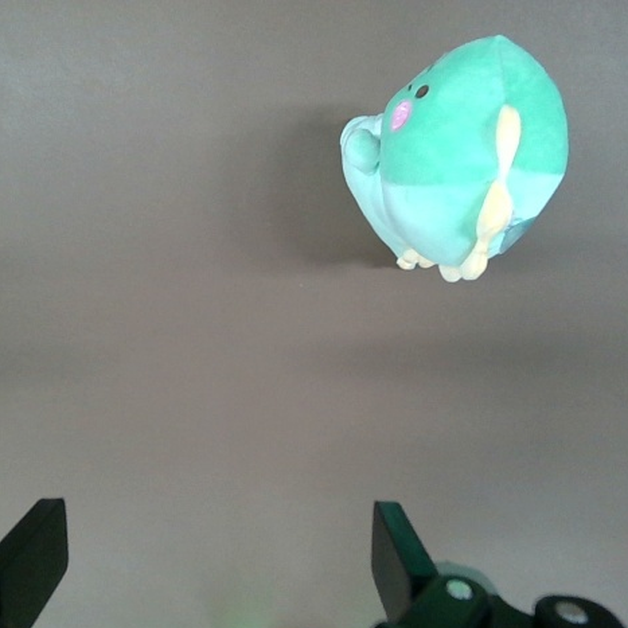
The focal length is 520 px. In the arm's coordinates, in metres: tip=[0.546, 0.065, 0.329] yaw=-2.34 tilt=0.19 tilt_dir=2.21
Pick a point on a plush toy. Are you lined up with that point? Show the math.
Plush toy: at (453, 171)
Where the gripper would land: (254, 280)
Error right in the image ~ 0.113 m
Error up in the image ~ 0.100 m
Image right, in the arm's axes = (cos(yaw), sin(yaw)) = (cos(-2.34), sin(-2.34)) = (-0.696, -0.718)
Image up, in the arm's axes = (-sin(yaw), cos(yaw)) = (0.718, -0.696)
Move = error right * image right + error up * image up = 0.113 * (-0.696, -0.718) + 0.100 * (0.718, -0.696) = (-0.007, -0.151) m
Goal = tip + move = (0.546, 0.065) + (-0.007, -0.151) = (0.539, -0.086) m
Distance to move = sqrt((-0.007)**2 + (-0.151)**2) = 0.151 m
Lined up (within 0.02 m)? 0.151 >= 0.02, so no
